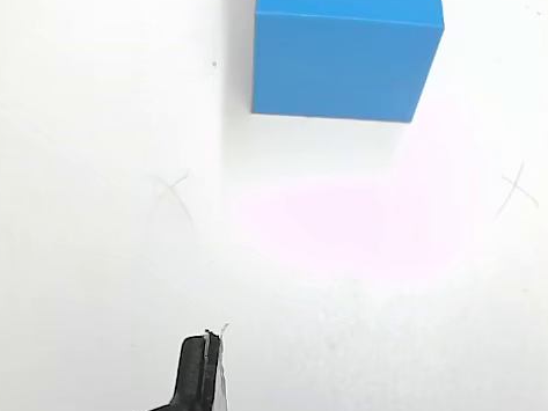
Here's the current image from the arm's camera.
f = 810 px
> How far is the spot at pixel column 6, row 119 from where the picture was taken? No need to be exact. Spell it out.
thirty-five centimetres
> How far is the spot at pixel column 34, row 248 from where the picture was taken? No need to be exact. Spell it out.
thirty-two centimetres
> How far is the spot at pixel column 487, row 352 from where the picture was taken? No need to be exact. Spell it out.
thirty-two centimetres
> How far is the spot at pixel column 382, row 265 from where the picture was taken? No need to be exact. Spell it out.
thirty-three centimetres
